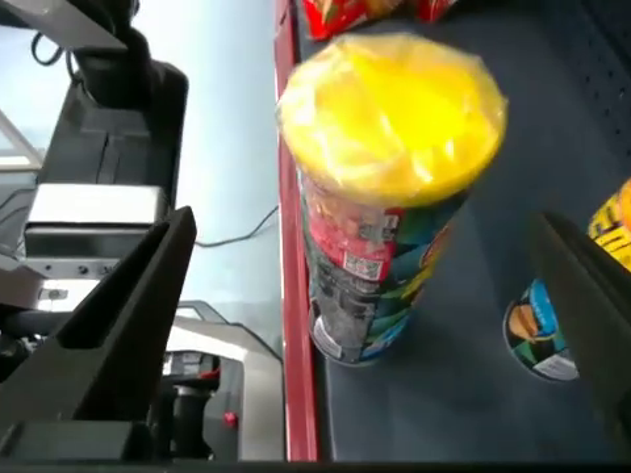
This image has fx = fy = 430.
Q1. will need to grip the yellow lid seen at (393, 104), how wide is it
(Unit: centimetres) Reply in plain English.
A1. To fit around the yellow lid seen at (393, 104), the fingers should spread 7 cm.

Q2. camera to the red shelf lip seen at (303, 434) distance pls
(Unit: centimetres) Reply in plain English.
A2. The red shelf lip seen at (303, 434) has a depth from the camera of 29 cm.

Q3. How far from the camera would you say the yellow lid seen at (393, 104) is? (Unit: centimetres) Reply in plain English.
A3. The yellow lid seen at (393, 104) has a depth from the camera of 12 cm.

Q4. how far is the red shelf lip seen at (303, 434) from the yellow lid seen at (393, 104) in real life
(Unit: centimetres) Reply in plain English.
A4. Between the yellow lid seen at (393, 104) and the red shelf lip seen at (303, 434), the distance is 24 cm.

